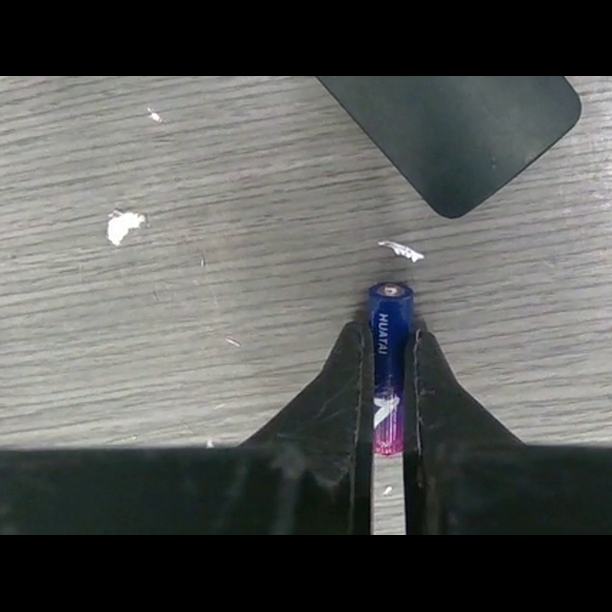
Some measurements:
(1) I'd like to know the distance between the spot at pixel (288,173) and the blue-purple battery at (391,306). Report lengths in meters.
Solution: 0.037 meters.
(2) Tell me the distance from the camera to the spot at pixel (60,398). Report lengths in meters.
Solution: 0.174 meters.
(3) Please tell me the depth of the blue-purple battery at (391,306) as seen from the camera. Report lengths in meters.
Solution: 0.137 meters.
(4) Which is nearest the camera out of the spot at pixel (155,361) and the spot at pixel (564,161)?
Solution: The spot at pixel (564,161).
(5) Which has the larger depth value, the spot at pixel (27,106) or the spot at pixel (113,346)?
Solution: The spot at pixel (113,346).
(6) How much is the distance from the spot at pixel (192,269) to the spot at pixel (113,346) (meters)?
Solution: 0.031 meters.
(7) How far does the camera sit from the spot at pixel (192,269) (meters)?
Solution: 0.152 meters.
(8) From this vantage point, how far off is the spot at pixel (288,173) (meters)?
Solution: 0.138 meters.
